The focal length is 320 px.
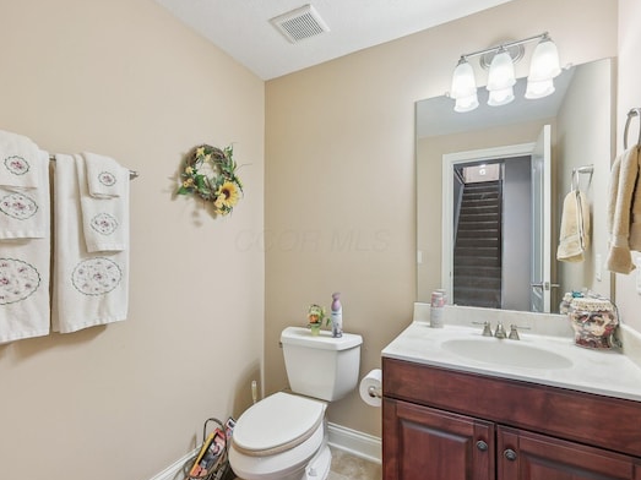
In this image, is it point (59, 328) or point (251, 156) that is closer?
point (59, 328)

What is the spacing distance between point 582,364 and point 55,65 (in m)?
2.20

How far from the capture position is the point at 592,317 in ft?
4.20

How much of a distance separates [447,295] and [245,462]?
47.6 inches

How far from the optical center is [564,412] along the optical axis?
990 millimetres

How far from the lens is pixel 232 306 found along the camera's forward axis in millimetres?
1947

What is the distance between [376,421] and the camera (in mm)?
1845

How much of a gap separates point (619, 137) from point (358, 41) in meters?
1.32

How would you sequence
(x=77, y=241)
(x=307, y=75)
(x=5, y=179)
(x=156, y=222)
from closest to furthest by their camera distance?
1. (x=5, y=179)
2. (x=77, y=241)
3. (x=156, y=222)
4. (x=307, y=75)

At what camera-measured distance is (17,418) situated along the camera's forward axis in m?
1.06

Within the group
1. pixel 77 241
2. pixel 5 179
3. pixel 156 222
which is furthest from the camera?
pixel 156 222

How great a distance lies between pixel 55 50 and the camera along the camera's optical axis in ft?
3.77

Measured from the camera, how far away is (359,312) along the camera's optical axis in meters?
1.89

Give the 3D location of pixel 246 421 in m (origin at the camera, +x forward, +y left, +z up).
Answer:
(1.43, 0.34, -0.83)

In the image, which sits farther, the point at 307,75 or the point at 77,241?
the point at 307,75

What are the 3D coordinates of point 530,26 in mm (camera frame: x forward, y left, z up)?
(1499, -970, 995)

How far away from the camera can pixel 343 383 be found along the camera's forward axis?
5.81 feet

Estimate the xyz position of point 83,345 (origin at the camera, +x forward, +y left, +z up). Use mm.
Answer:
(1231, 944, -422)

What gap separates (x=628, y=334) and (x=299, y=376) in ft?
4.77

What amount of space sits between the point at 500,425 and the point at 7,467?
5.44 feet

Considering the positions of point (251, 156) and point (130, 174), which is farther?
point (251, 156)

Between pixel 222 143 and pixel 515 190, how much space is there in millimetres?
1594

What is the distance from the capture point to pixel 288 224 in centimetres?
213
